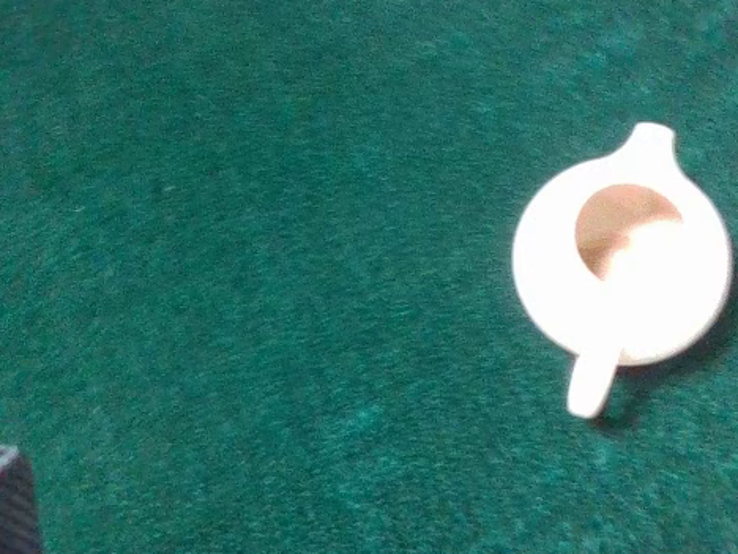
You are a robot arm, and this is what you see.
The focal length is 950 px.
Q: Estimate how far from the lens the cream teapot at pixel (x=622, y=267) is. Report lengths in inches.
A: About 17.0 in from the camera.
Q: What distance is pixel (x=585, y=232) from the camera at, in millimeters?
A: I'd estimate 409 mm.
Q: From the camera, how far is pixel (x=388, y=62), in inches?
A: Roughly 19.0 in from the viewpoint.
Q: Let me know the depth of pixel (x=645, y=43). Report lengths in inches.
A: It's 18.8 in away.
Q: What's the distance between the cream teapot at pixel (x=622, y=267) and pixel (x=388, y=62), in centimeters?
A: It comes to 15.6 cm.
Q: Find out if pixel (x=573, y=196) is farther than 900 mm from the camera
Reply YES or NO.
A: NO
